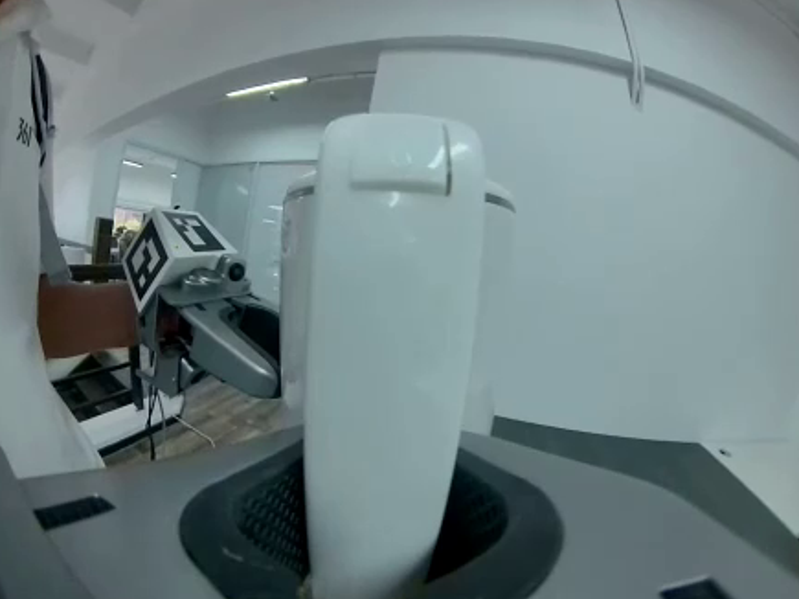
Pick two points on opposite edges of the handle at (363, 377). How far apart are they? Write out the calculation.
Real span: about 3.9 cm
Opposite edges: (306, 375), (467, 382)
Span in the image = sqrt((467 - 306)^2 + (382 - 375)^2) = 161 px
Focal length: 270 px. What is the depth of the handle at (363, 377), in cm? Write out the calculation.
Distance = focal length * real span / span in the image = 270 * 3.9 / 161 = 6.5 cm
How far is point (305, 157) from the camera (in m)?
3.115
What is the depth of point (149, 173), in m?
3.366
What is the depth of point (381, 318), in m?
0.062
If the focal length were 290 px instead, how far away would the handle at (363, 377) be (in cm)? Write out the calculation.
Distance = focal length * real span / span in the image = 290 * 3.9 / 161 = 7.0 cm
